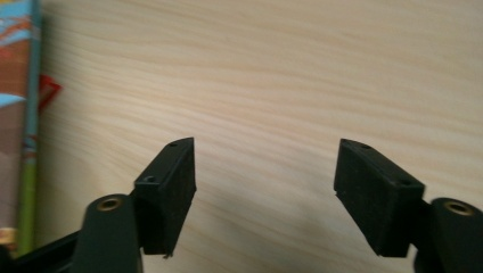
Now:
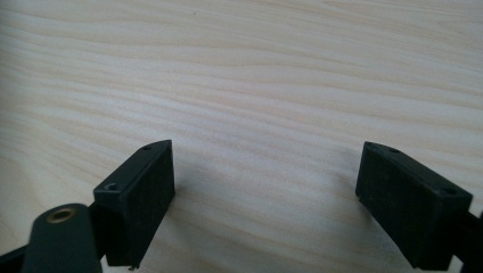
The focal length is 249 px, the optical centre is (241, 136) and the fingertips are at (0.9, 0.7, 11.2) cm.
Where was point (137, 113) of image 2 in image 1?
[181, 125]
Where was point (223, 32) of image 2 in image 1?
[252, 57]
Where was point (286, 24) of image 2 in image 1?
[306, 51]
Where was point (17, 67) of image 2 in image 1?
[84, 82]
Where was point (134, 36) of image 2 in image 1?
[178, 58]
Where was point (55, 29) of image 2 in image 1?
[111, 49]
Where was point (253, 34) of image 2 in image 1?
[278, 60]
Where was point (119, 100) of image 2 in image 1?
[166, 113]
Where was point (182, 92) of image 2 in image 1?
[217, 109]
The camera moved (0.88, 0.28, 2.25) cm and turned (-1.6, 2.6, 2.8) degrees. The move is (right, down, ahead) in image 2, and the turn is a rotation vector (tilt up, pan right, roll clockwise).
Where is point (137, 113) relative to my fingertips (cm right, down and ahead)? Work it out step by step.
In image 1: (181, 125)
Lens distortion: small
With the camera's turn undone = (181, 125) rotated by (1.6, -2.6, -2.8) degrees = (168, 121)
Disparity in x = 168 - 137 = 31 px
Pixels from centre = 168 - 241 = -73 px
Depth = (focal length * move right - pixels from centre * move ahead) / disparity = (249 * 0.88 - (-73) * 2.25) / 31 = (219.12 - (-164.25)) / 31 = 383.37 / 31 = 12.4 cm
Right of the camera = (x - centre x) * depth / focal length = (137 - 241) * 12.4 / 249 = -5.2 cm
Down from the camera = (y - centre y) * depth / focal length = (113 - 136) * 12.4 / 249 = -1.1 cm
Offset = (right, down, depth) - fingertips = (-5.2, -1.1, 12.4) - (0.9, 0.7, 11.2) = (-6.1, -1.8, 1.2) cm
Between the fingers? no
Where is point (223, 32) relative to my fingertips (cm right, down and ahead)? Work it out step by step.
In image 1: (252, 57)
Lens distortion: small
With the camera's turn undone = (252, 57) rotated by (1.6, -2.6, -2.8) degrees = (237, 49)
Disparity in y = 49 - 32 = 17 px
Pixels from centre = 49 - 136 = -87 px
Depth = (focal length * move down - pixels from centre * move ahead) / disparity = (249 * 0.28 - (-87) * 2.25) / 17 = (69.72 - (-195.75)) / 17 = 265.47 / 17 = 15.6 cm
Right of the camera = (x - centre x) * depth / focal length = (223 - 241) * 15.6 / 249 = -1.1 cm
Down from the camera = (y - centre y) * depth / focal length = (32 - 136) * 15.6 / 249 = -6.5 cm
Offset = (right, down, depth) - fingertips = (-1.1, -6.5, 15.6) - (0.9, 0.7, 11.2) = (-2.0, -7.2, 4.4) cm
Between the fingers? no
